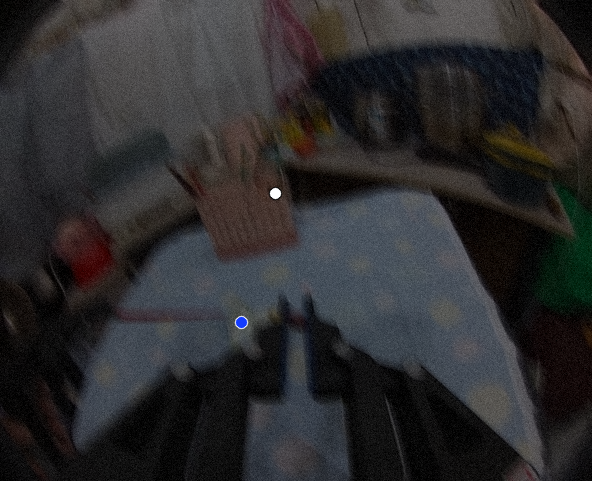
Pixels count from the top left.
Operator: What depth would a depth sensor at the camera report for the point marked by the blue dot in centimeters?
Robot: 33.3 cm.
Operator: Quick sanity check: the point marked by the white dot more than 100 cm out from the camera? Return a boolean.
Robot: False
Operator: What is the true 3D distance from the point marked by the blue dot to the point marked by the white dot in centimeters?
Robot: 27.6 cm.
